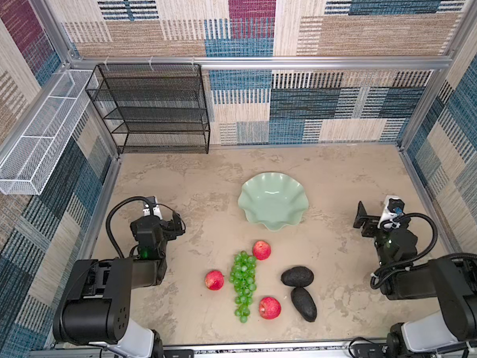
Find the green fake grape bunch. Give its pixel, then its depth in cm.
(243, 275), 85.1 cm
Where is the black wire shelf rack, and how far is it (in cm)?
(146, 108), 112.9 cm
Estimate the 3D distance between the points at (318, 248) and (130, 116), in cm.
82.8
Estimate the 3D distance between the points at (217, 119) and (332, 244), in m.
0.621
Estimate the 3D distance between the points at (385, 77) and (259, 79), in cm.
43.8
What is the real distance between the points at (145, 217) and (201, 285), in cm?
26.5
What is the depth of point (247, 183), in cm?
104.5
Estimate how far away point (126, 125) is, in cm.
114.9
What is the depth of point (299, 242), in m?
0.963
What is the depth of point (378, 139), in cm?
126.6
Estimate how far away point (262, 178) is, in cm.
106.2
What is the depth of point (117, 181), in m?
1.141
